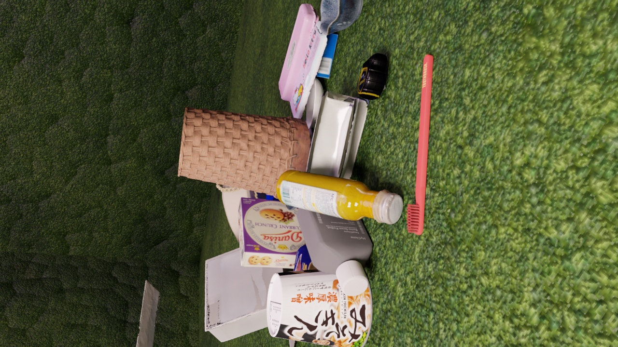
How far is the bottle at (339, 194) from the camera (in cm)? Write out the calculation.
Opposite edges: (276, 185), (402, 210)
True size ≈ 17.3 cm
Size in the image = √((402 - 276)² + (210 - 185)²) = 128 px
Focal length ≈ 440 px
Depth = focal length × true size / size in the image = 440 × 17.3 / 128 = 59.5 cm
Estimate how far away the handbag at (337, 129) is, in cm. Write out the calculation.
Opposite edges: (347, 95), (327, 175)
True size ≈ 13.6 cm
Size in the image = √((347 - 327)² + (175 - 95)²) = 82 px
Depth = focal length × true size / size in the image = 440 × 13.6 / 82 = 73.0 cm
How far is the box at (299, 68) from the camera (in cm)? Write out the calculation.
Opposite edges: (307, 3), (298, 118)
True size ≈ 23.3 cm
Size in the image = √((307 - 298)² + (118 - 3)²) = 115 px
Depth = focal length × true size / size in the image = 440 × 23.3 / 115 = 89.1 cm
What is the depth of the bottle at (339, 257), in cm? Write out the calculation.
Opposite edges: (298, 209), (362, 292)
True size ≈ 15.0 cm
Size in the image = √((362 - 298)² + (292 - 209)²) = 105 px
Depth = focal length × true size / size in the image = 440 × 15.0 / 105 = 62.9 cm
